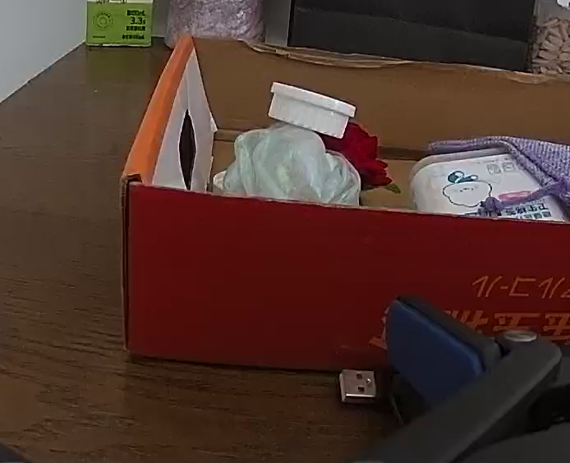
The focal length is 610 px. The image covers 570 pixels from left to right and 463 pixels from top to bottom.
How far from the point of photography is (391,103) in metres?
0.408

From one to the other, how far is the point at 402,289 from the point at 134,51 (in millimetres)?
500

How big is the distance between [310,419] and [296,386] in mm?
17

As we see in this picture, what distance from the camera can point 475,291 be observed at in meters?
0.206

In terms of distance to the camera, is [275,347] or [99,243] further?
[99,243]

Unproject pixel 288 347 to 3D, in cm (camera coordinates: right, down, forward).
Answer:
(0.2, 4.1, 21.5)

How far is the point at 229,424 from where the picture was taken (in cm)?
19.9

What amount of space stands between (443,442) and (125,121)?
0.399 metres

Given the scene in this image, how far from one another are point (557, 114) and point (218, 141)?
0.250 meters

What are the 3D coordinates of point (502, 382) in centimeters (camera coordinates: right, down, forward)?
(3.3, 2.3, 8.7)

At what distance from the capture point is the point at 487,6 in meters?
0.583

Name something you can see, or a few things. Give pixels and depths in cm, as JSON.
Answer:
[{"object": "small USB plug", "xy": [358, 386], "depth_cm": 21.6}]

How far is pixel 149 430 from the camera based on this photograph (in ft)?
0.625

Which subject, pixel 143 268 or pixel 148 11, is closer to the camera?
pixel 143 268

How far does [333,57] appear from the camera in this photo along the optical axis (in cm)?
39.1

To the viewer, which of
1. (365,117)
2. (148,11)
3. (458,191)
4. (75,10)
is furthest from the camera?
(75,10)

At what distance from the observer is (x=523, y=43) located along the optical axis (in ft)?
1.964

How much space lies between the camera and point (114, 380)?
0.682ft
